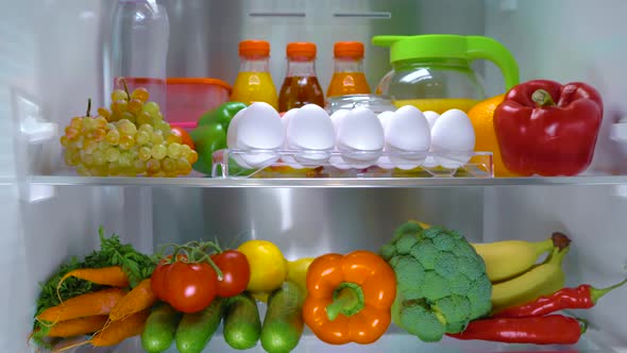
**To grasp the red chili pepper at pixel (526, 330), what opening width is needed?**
2.3 centimetres

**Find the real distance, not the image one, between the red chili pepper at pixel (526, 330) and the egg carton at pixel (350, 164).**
23.0 centimetres

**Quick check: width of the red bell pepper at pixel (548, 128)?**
9.7 centimetres

